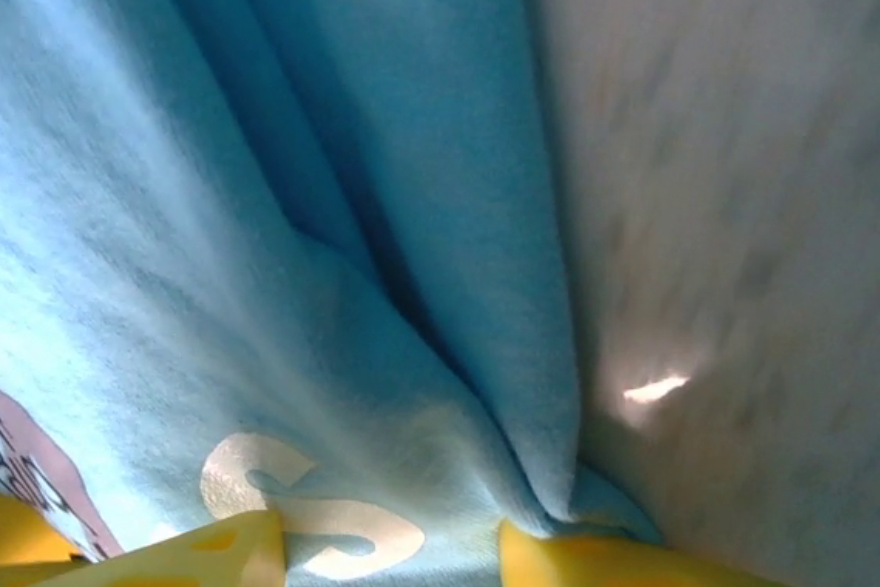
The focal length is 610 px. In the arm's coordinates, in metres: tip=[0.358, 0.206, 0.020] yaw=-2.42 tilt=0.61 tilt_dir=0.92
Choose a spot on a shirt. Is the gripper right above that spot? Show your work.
Shirt: pixel (355, 323)
Spot straight below the gripper: (397, 539)
Offset right in the picture: about -0.005 m
Offset up in the picture: about 0.038 m
Picture right, in the arm's axes = (cos(yaw), sin(yaw)) = (cos(-2.42), sin(-2.42)) = (-0.751, -0.661)
Picture up, in the arm's axes = (-sin(yaw), cos(yaw)) = (0.661, -0.751)
Move = offset right * picture right + offset up * picture up = -0.005 * (-0.751, -0.661) + 0.038 * (0.661, -0.751) = (0.029, -0.025) m
Goal = tip + move = (0.358, 0.206) + (0.029, -0.025) = (0.387, 0.181) m
Length of the move = sqrt(0.029^2 + (-0.025)^2) = 0.038 m
Lined up (within 0.02 m)? 0.038 >= 0.02, so no
